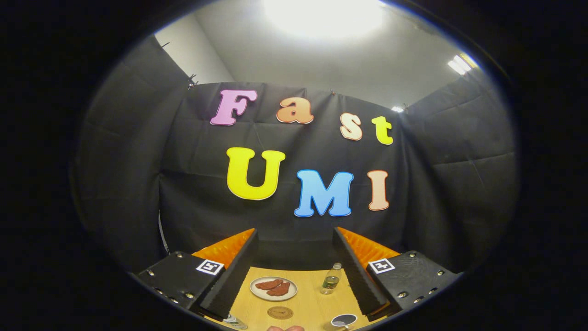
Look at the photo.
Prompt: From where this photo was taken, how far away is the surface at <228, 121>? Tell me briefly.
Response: Estimated at 0.776 m.

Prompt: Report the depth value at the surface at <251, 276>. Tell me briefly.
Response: 0.535 m, roughly.

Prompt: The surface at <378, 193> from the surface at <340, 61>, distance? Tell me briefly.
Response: Straight line: 1.856 m.

